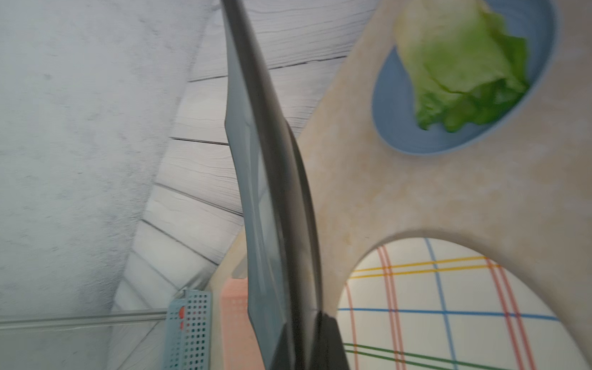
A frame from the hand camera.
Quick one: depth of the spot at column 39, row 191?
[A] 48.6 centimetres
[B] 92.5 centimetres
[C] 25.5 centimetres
[A]
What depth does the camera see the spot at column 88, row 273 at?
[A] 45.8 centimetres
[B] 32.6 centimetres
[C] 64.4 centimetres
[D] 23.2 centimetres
[C]
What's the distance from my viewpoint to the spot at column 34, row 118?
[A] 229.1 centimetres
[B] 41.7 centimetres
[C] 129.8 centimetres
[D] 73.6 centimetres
[B]
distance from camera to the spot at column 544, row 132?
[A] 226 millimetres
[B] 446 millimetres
[A]
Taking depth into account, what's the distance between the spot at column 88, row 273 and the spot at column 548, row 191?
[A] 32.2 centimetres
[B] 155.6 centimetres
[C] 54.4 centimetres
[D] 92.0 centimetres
[D]
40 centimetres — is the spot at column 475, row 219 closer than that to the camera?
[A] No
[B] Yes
[B]
